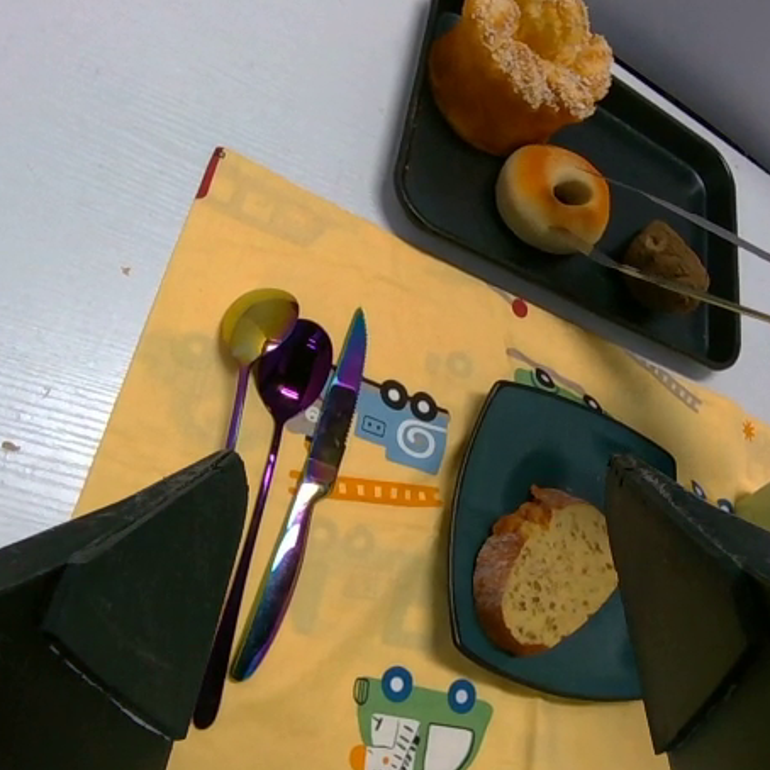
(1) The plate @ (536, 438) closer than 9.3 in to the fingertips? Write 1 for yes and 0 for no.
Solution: 0
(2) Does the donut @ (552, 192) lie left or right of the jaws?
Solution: right
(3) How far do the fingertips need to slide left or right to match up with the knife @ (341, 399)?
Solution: left: 5.7 cm
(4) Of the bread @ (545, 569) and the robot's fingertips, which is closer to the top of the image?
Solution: the robot's fingertips
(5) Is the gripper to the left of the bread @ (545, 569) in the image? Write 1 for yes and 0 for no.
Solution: 1
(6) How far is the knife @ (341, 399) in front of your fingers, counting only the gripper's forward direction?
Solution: 16.1 cm
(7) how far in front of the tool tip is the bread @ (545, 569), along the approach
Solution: 8.7 cm
